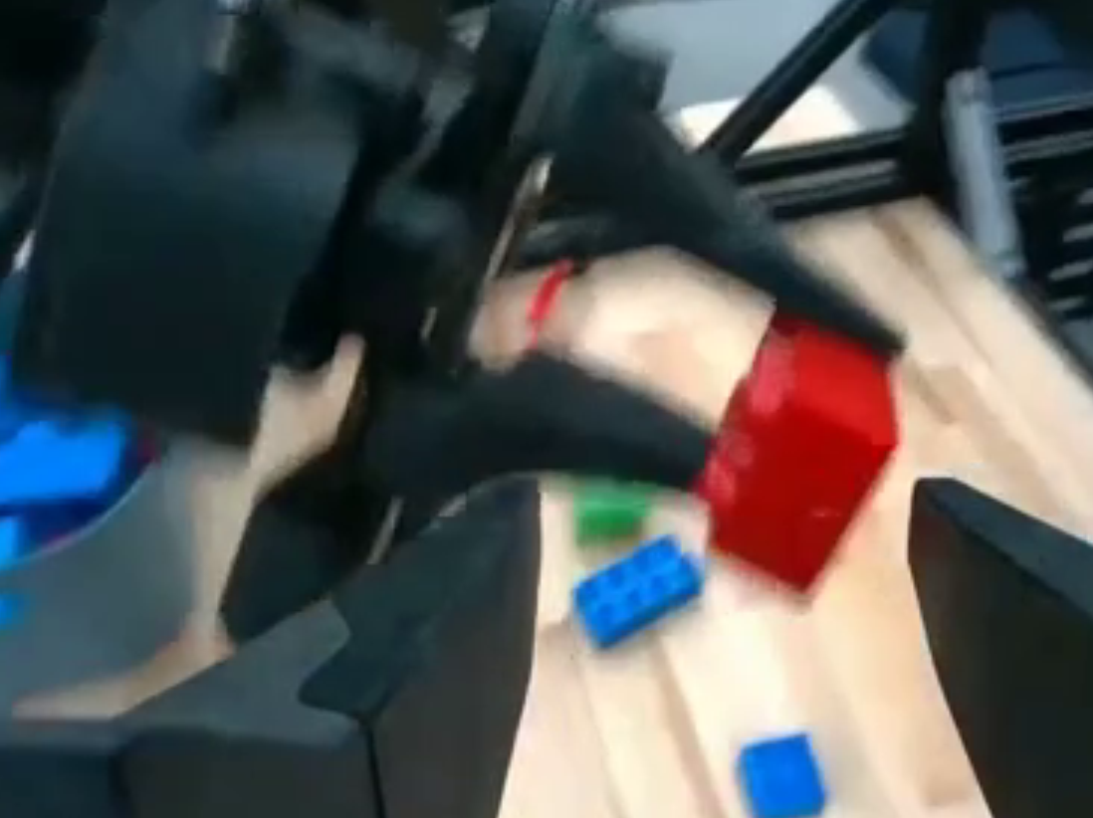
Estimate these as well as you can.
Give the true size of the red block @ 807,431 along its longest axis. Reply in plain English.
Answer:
It measures roughly 4.5 cm.
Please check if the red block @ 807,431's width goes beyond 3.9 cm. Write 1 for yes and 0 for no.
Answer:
0
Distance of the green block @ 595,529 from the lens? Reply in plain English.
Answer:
It's roughly 53.4 cm from the lens.
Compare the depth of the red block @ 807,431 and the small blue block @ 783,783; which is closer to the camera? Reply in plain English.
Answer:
The red block is nearer the lens.
